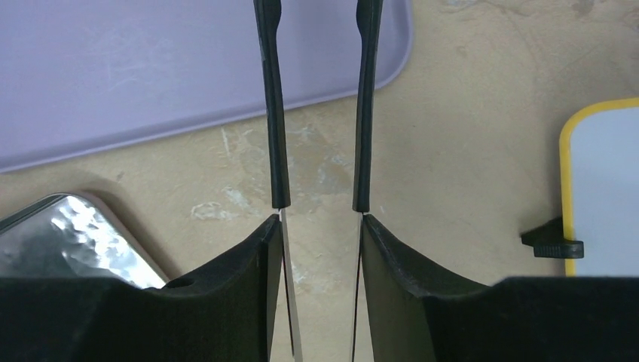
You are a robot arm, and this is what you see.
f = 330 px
Query: How far away from the viewer does the spot at pixel x=608, y=256 sit?
Result: Measured from the camera, the spot at pixel x=608, y=256 is 234mm away.
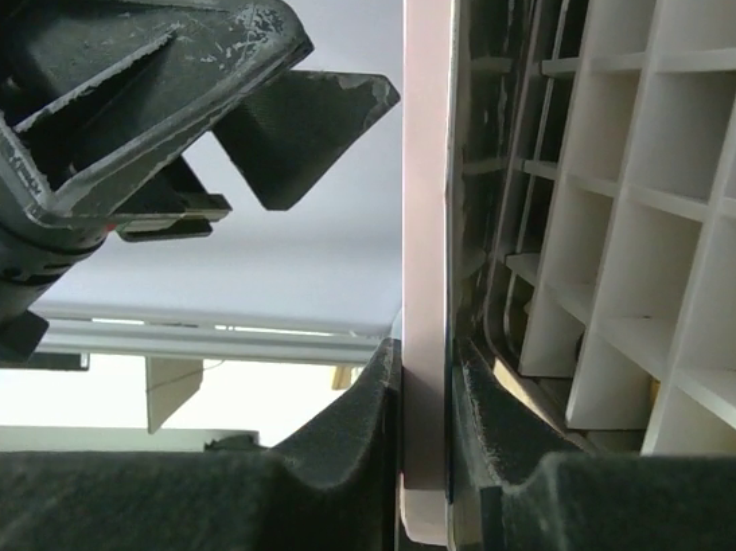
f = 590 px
Query: How far away from the viewer does the spot at pixel x=532, y=235 sit?
Result: Measured from the camera, the spot at pixel x=532, y=235 is 225mm away.
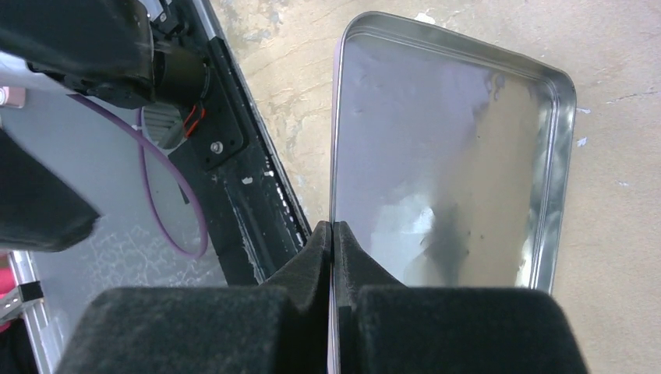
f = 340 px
Query: How far away from the viewer does the spot at pixel x=51, y=298 sit?
Result: Measured from the camera, the spot at pixel x=51, y=298 is 557mm away.
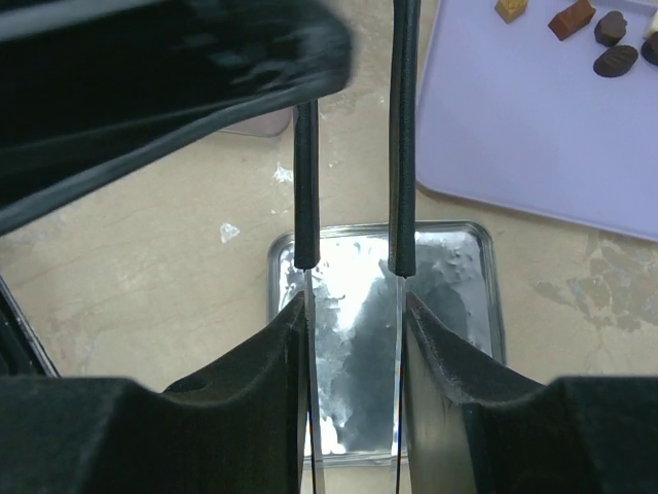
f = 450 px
Query: How far away from the viewer does the spot at pixel x=298, y=352 sit?
Result: Measured from the camera, the spot at pixel x=298, y=352 is 100mm away.
